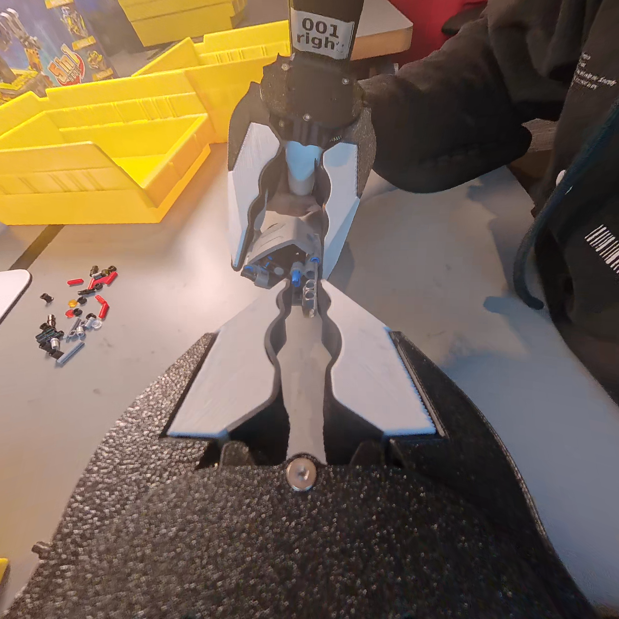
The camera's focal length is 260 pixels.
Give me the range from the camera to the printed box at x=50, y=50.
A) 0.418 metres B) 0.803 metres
A)
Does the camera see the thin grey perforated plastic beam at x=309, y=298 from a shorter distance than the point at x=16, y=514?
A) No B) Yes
B)
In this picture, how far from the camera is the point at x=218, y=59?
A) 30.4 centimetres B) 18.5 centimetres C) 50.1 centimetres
C)
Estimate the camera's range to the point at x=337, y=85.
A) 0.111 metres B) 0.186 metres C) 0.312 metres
B)
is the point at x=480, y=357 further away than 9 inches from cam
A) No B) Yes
A)
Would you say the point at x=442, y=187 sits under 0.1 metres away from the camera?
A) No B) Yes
A)
